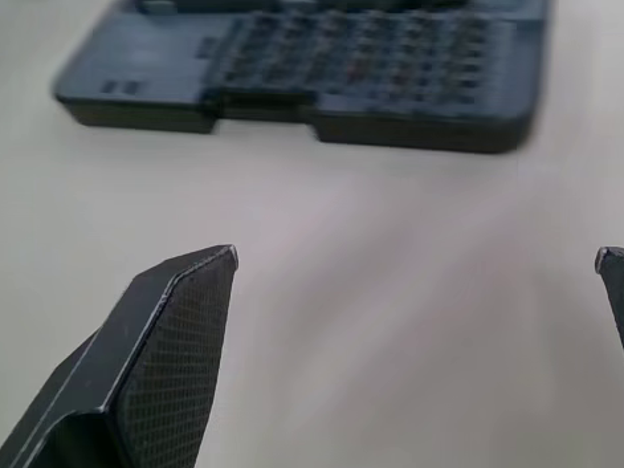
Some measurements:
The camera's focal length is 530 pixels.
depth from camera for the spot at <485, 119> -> 16.6 cm
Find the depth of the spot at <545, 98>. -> 17.8 cm
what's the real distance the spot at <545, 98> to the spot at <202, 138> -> 13.1 cm
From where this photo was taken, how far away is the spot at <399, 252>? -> 15.6 cm
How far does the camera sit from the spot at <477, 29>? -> 19.0 cm
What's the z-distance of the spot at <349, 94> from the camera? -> 18.6 cm
